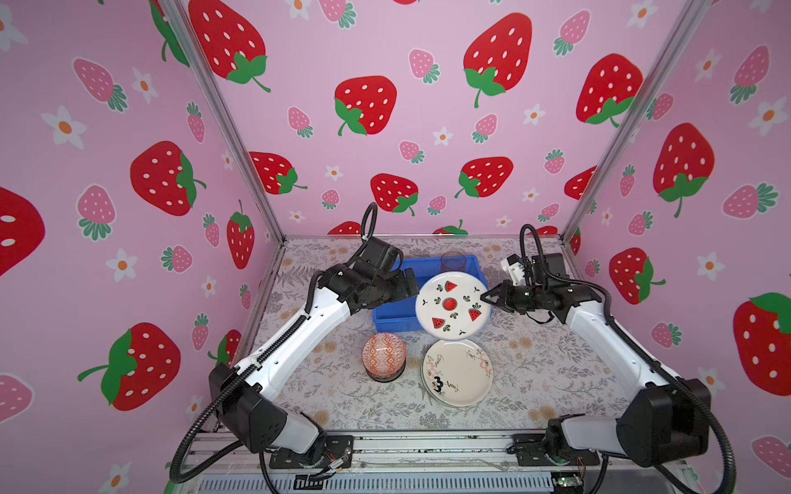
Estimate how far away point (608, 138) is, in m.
0.958
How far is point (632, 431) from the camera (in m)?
0.443
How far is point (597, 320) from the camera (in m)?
0.532
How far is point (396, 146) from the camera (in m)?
0.990
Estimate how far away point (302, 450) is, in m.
0.627
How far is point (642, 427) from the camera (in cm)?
42.3
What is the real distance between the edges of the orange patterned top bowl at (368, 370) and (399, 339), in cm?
11.8
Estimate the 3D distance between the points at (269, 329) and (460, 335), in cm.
62.5
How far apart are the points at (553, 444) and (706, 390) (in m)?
0.356
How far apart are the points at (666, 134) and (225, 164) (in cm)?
123.7
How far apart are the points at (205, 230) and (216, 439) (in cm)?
55.8
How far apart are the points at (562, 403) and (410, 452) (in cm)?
43.9
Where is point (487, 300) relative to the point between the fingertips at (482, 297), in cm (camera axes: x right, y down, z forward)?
0.7, 0.5, -2.8
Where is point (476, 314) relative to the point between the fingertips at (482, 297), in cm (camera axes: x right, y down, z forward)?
-2.2, 4.2, -2.1
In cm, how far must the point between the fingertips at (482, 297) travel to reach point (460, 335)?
12.2
